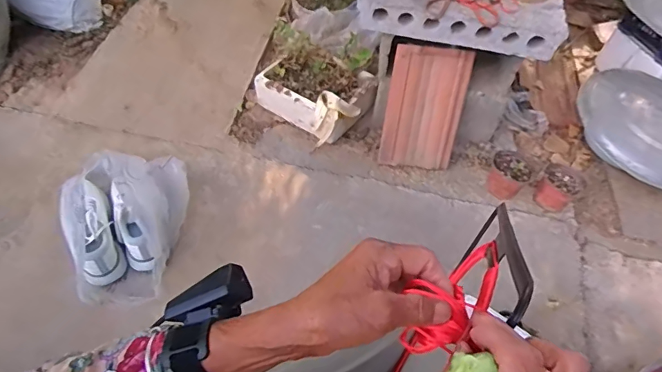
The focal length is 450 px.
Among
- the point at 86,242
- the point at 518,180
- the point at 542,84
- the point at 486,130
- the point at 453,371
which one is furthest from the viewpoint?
the point at 542,84

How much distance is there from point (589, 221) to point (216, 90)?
1202mm

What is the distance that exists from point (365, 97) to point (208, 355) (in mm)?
1141

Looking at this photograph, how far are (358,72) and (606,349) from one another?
968mm

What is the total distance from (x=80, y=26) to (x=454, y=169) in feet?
4.697

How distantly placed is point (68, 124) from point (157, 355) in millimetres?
1273

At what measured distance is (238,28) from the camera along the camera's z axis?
1592 mm

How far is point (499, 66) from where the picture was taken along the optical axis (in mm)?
1228

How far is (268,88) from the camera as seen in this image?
135.4 cm

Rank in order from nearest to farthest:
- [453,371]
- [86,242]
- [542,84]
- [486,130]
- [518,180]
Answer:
[453,371] → [86,242] → [518,180] → [486,130] → [542,84]

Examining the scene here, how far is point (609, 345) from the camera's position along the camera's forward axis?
1032mm

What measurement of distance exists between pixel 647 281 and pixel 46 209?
1.543m

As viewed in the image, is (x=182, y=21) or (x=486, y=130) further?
(x=182, y=21)

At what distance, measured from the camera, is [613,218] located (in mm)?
1289

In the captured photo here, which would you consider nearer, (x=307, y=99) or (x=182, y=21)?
(x=307, y=99)

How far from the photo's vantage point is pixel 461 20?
3.402ft

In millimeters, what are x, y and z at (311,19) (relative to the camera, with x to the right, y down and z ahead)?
(-68, -570, 1540)

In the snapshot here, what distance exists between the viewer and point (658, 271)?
116.0 cm

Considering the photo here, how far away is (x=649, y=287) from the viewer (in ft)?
3.725

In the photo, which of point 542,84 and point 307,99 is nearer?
point 307,99

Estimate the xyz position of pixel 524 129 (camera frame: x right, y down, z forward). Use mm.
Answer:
(630, -184, 1466)

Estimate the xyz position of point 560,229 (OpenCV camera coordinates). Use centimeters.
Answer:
(63.1, 12.0, 123.3)

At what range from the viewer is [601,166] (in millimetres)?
1399
